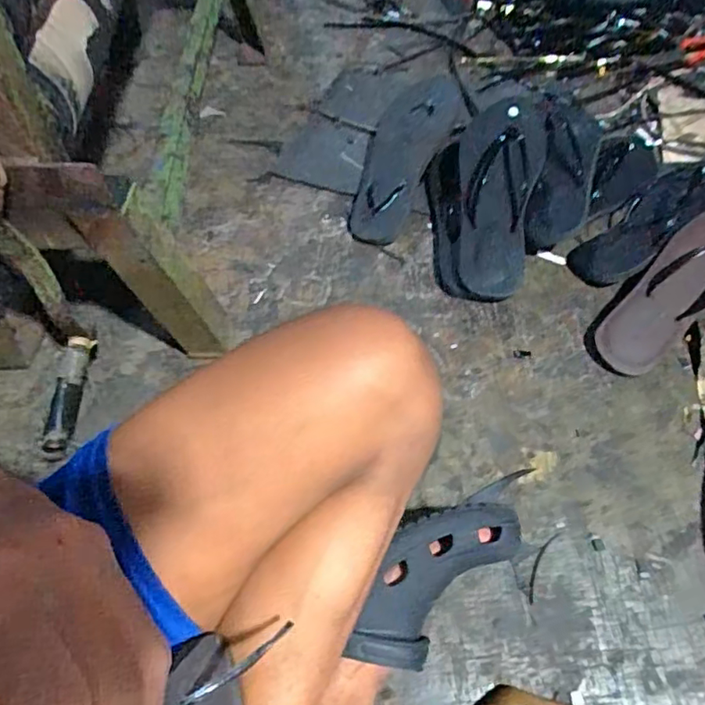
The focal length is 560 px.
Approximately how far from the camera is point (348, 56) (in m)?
0.901

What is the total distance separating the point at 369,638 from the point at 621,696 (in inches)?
8.50

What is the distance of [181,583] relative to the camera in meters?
0.314

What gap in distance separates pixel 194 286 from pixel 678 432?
49.7cm

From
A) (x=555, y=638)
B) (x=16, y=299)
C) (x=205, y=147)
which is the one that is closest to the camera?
(x=555, y=638)

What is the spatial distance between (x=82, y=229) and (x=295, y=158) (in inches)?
15.02

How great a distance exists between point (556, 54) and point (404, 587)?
828mm

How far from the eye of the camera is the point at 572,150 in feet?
2.212

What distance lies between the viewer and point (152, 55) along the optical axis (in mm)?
874

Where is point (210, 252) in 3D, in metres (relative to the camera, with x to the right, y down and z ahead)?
(-0.173, -0.124, 0.702)

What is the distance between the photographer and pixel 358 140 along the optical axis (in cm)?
78.4

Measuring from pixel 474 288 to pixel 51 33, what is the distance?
0.459 meters

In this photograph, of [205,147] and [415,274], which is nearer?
[415,274]

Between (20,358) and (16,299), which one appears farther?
(20,358)

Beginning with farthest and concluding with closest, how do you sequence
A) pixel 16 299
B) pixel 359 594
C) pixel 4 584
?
pixel 16 299
pixel 359 594
pixel 4 584

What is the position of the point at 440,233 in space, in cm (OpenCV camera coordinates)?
(10.7, -14.4, 67.3)

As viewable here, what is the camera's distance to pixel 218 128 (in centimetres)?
85.8

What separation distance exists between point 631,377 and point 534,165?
10.63 inches

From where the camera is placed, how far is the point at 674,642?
1.446ft

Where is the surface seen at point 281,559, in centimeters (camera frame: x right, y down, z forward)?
(-4.0, 11.7, 32.2)

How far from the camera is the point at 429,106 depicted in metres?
0.728

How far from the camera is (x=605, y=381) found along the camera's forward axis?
56.7 cm

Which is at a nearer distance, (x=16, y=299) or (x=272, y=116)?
(x=16, y=299)
